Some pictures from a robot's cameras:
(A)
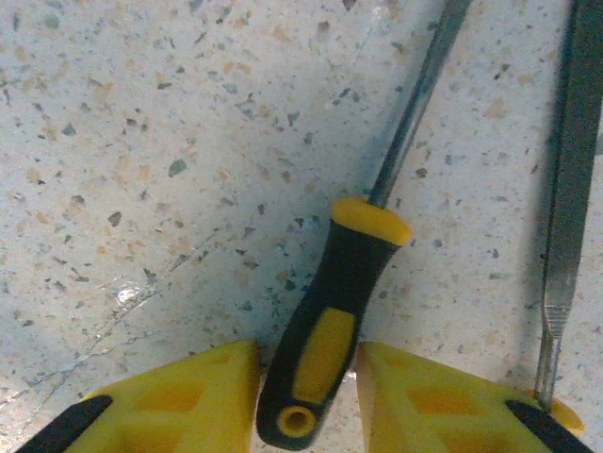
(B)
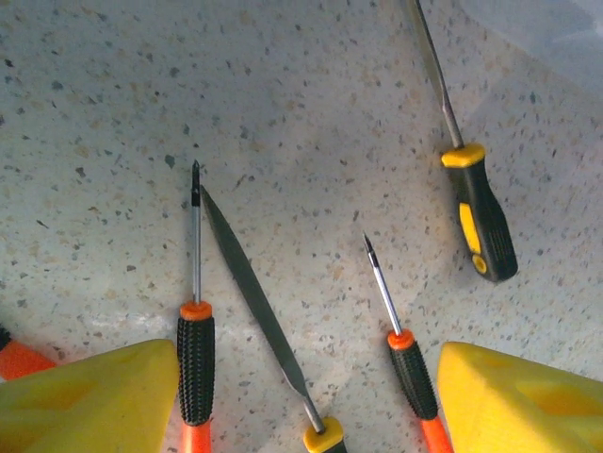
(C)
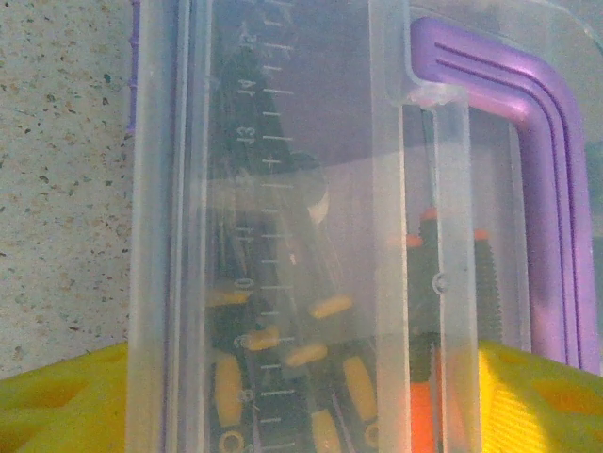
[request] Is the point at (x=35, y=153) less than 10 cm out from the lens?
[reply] No
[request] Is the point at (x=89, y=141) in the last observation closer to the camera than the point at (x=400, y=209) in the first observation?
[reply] No
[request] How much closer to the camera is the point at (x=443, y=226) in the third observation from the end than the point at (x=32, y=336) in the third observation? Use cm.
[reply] 7.1
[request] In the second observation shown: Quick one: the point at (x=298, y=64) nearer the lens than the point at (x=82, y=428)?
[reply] No
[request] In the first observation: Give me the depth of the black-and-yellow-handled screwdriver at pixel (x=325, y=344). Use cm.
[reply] 7.9
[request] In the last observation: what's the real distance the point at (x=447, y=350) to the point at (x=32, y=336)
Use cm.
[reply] 16.6
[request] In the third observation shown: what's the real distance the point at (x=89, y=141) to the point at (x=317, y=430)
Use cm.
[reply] 16.3
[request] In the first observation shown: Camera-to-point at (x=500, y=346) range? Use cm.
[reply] 9.4
